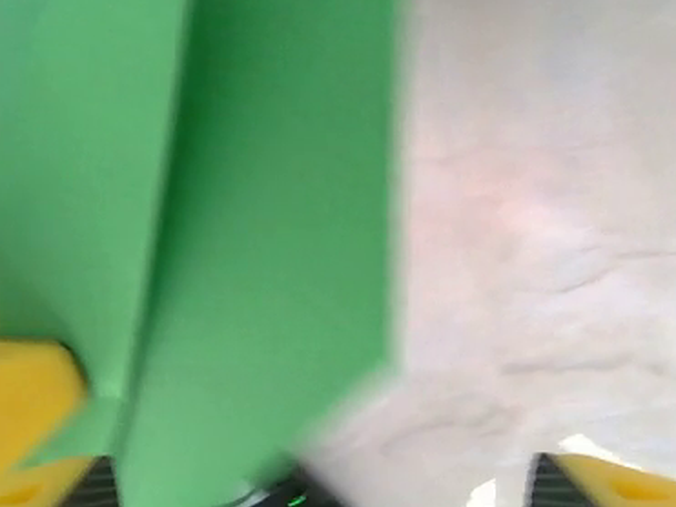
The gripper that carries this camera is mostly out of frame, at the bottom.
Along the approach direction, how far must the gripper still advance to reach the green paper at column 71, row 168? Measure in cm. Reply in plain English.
Counting only the direction the gripper points, the green paper at column 71, row 168 is ahead of the jaw tips by 7.4 cm.

